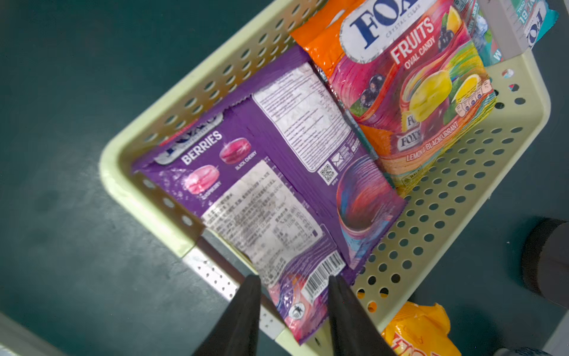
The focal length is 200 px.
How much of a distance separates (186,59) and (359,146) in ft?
0.564

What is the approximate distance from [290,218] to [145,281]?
0.518ft

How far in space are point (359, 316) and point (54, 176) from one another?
24.3 cm

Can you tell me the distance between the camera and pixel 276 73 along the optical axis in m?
0.138

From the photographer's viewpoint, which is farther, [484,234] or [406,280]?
[484,234]

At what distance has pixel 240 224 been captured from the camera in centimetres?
12.8

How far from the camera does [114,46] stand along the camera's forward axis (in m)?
0.169

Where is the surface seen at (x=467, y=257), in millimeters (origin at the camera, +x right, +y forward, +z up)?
(264, 296, -116)

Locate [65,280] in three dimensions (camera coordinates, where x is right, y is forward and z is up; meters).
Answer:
(-0.193, 0.171, -0.085)

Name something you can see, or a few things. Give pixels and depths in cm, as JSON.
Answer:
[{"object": "purple packet", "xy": [277, 172], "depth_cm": 13.8}, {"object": "basket", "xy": [110, 172], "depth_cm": 10.3}, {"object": "orange packet", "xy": [400, 76], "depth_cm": 16.0}]

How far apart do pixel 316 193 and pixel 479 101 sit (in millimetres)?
193

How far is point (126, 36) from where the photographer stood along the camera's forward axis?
0.561 feet

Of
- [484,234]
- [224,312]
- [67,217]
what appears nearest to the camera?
[224,312]

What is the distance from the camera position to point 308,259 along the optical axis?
0.144 m

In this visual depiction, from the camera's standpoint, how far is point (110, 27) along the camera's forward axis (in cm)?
16.8

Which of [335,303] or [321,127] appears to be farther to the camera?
[321,127]

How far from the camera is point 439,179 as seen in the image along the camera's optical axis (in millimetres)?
222

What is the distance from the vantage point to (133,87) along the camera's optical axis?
17.5 cm
